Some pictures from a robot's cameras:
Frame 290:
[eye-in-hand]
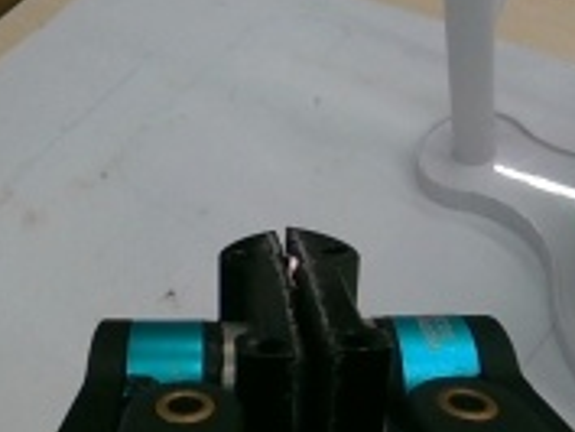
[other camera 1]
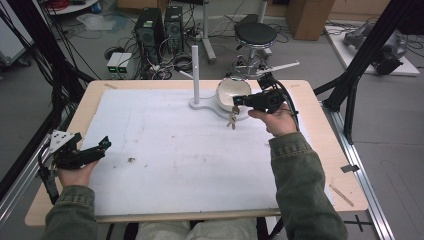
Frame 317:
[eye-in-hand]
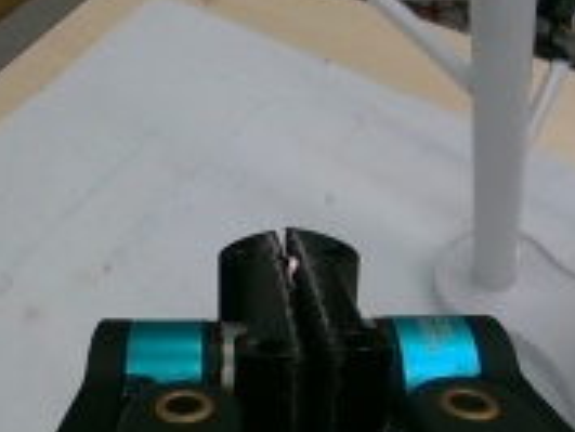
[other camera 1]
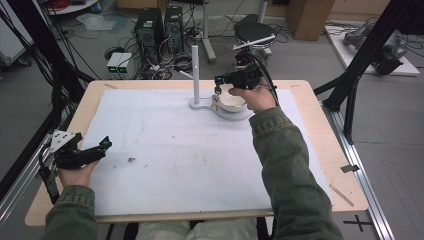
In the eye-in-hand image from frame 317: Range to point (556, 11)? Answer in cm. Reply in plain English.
The camera is 140.0 centimeters from point (556, 11).
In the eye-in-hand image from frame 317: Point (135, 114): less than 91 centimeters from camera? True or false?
True
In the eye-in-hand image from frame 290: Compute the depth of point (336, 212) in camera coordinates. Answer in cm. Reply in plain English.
39.2 centimeters, roughly.
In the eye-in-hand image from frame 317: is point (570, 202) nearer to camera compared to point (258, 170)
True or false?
True
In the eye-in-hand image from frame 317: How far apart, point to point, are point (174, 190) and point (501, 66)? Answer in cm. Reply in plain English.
It comes to 26.2 centimeters.
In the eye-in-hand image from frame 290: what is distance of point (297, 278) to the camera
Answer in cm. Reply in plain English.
Close to 11.4 centimeters.
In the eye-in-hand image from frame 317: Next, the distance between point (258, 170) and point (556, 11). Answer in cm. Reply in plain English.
Somewhere around 112.5 centimeters.
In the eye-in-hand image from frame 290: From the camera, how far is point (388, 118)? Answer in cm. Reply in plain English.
Approximately 42.7 centimeters.
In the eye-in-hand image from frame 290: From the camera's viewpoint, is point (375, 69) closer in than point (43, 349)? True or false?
False
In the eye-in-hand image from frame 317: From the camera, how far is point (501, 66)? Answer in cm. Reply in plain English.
The depth is 25.3 centimeters.
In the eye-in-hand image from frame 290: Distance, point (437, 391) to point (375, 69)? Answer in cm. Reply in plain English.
I'd say 39.5 centimeters.
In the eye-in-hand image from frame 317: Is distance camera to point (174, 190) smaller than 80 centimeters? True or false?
True
